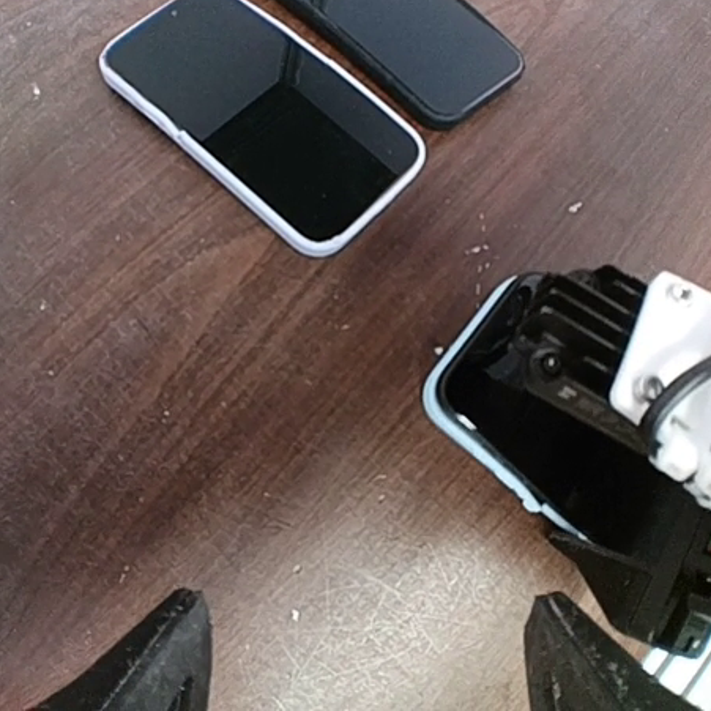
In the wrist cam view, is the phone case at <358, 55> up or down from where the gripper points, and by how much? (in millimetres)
119 millimeters up
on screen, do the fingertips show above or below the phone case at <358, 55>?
below
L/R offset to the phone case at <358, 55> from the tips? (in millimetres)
6 millimeters to the left
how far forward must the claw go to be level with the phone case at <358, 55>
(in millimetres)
199 millimeters
